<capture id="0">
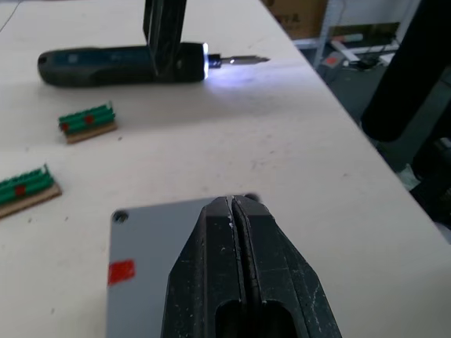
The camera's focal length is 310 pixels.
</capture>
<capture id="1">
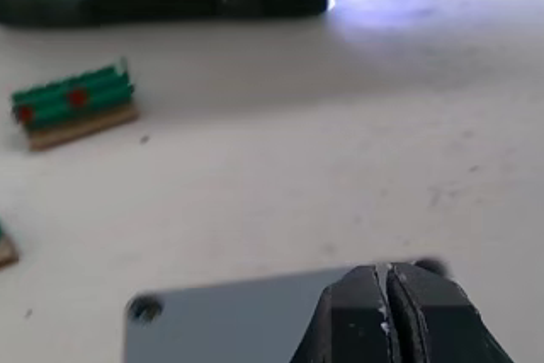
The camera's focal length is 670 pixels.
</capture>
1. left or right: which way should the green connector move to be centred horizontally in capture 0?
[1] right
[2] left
[1] right
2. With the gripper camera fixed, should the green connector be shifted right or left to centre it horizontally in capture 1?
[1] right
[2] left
[1] right
